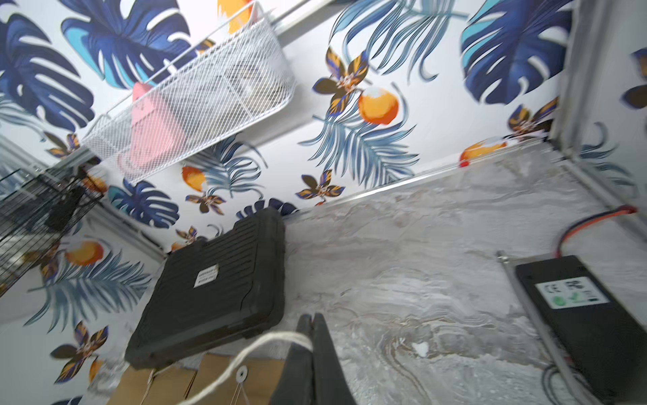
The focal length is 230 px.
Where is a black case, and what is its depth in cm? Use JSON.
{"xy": [192, 319], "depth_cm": 46.2}
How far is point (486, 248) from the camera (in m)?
0.377
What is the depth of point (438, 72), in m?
0.431
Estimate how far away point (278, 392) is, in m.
0.059
